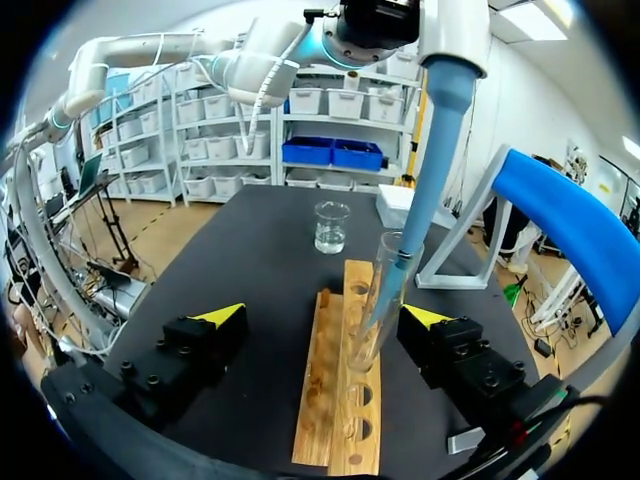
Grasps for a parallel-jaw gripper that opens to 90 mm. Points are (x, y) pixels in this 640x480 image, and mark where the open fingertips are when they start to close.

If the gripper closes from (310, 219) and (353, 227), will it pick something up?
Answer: Yes

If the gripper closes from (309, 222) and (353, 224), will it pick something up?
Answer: Yes

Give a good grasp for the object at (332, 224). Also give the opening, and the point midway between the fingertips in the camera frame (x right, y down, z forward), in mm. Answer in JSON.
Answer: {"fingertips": [[309, 221], [353, 225]], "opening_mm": 85, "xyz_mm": [14, -19, 400]}

